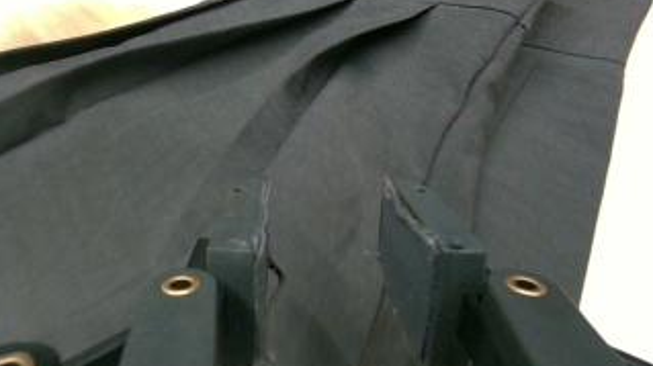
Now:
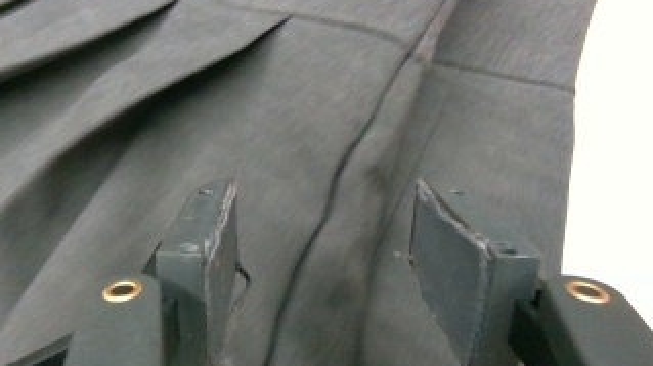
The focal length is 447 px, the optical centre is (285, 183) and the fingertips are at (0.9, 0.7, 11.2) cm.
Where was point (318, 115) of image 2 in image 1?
[457, 55]
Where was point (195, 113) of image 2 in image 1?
[375, 57]
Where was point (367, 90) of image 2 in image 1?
[489, 41]
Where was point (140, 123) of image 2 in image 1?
[341, 61]
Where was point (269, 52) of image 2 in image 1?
[424, 23]
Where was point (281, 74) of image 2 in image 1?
[432, 35]
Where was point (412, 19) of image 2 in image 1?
[519, 3]
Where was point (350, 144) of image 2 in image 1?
[478, 70]
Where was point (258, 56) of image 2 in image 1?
[416, 25]
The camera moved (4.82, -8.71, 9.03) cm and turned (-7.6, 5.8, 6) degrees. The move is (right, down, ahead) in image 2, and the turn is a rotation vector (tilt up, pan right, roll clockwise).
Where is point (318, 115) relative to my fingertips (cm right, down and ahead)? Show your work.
In image 1: (457, 55)
Lens distortion: small
Corrected for the turn = (457, 55) rotated by (7.6, -5.8, -6) degrees = (397, -22)
Disparity in y = -22 - 115 = -137 px
Pixels from centre = -22 - 183 = -205 px
Depth = (focal length × move down - pixels from centre × move ahead) / disparity = (447 × (-8.71) - (-205) × 9.03) / (-137) = (-3893.37 - (-1851.15)) / (-137) = -2042.22 / (-137) = 14.9 cm
Right of the camera = (x - centre x) × depth / focal length = (318 - 285) × 14.9 / 447 = 1.1 cm
Down from the camera = (y - centre y) × depth / focal length = (115 - 183) × 14.9 / 447 = -2.3 cm
From the fingertips = (right, down, depth) - fingertips = (1.1, -2.3, 14.9) - (0.9, 0.7, 11.2) = (0.2, -3.0, 3.7) cm
Between the fingers? no
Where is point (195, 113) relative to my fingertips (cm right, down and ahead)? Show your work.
In image 1: (375, 57)
Lens distortion: small
Corrected for the turn = (375, 57) rotated by (7.6, -5.8, -6) degrees = (315, -14)
Disparity in y = -14 - 113 = -127 px
Pixels from centre = -14 - 183 = -197 px
Depth = (focal length × move down - pixels from centre × move ahead) / disparity = (447 × (-8.71) - (-197) × 9.03) / (-127) = (-3893.37 - (-1778.91)) / (-127) = -2114.46 / (-127) = 16.6 cm
Right of the camera = (x - centre x) × depth / focal length = (195 - 285) × 16.6 / 447 = -3.3 cm
Down from the camera = (y - centre y) × depth / focal length = (113 - 183) × 16.6 / 447 = -2.6 cm
From the fingertips = (right, down, depth) - fingertips = (-3.3, -2.6, 16.6) - (0.9, 0.7, 11.2) = (-4.2, -3.3, 5.4) cm
Between the fingers? no
